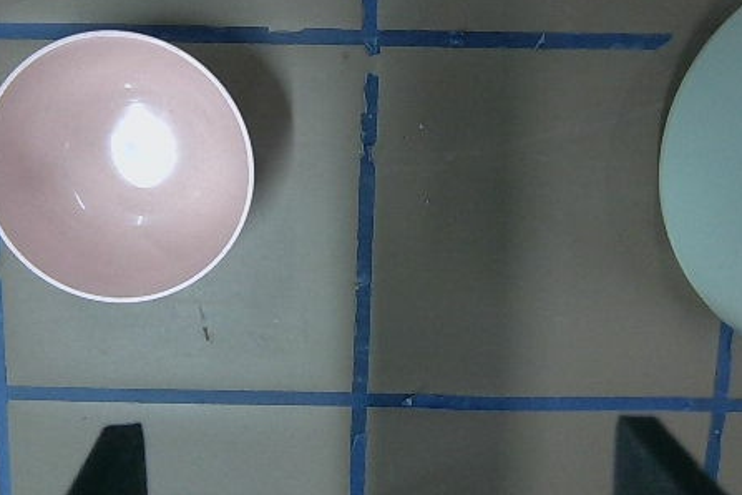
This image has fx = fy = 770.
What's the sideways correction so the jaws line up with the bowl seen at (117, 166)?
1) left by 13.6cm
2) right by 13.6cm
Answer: 1)
